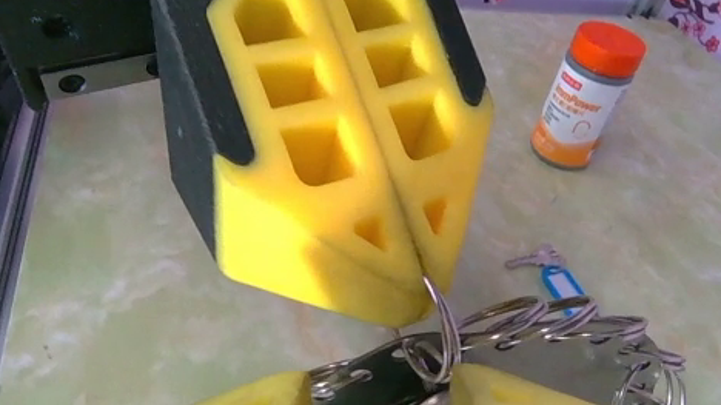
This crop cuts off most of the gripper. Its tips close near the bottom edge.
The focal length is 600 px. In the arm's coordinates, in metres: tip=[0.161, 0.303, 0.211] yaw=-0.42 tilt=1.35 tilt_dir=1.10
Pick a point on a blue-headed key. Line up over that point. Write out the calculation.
Blue-headed key: at (563, 282)
Spot straight below the gripper: below the image
Gap right in the image ≈ 0.161 m
Gap up in the image ≈ 0.206 m
Image right, in the arm's axes = (cos(yaw), sin(yaw)) = (cos(-0.42), sin(-0.42)) = (0.913, -0.408)
Image up, in the arm's axes = (-sin(yaw), cos(yaw)) = (0.408, 0.913)
Move = gap right × image right + gap up × image up = 0.161 × (0.913, -0.408) + 0.206 × (0.408, 0.913) = (0.231, 0.122) m
Target = tip + move = (0.161, 0.303) + (0.231, 0.122) = (0.392, 0.425) m
Distance to move = √(0.231² + 0.122²) = 0.261 m
Lined up already (within 0.02 m)? 0.261 ≥ 0.02, so no
